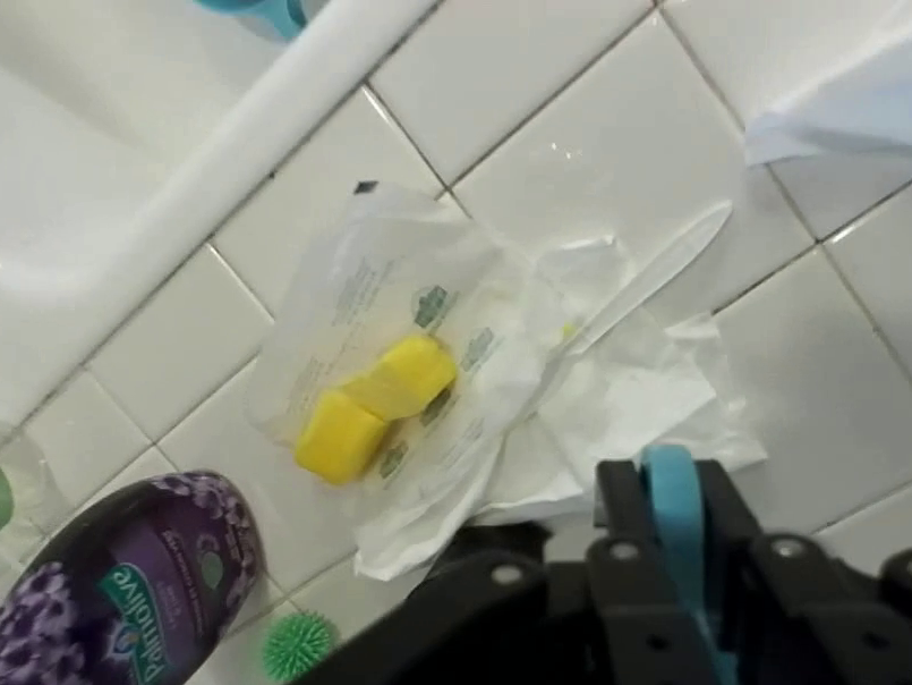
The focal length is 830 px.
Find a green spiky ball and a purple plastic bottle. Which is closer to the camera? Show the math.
Green spiky ball: at (300, 642), depth ≈ 45.1 cm
Purple plastic bottle: at (119, 608), depth ≈ 36.1 cm
Comparison: 36.1 < 45.1
Answer: purple plastic bottle
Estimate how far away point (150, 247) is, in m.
0.416
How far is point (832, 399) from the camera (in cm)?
35.5
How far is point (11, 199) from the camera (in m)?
0.483
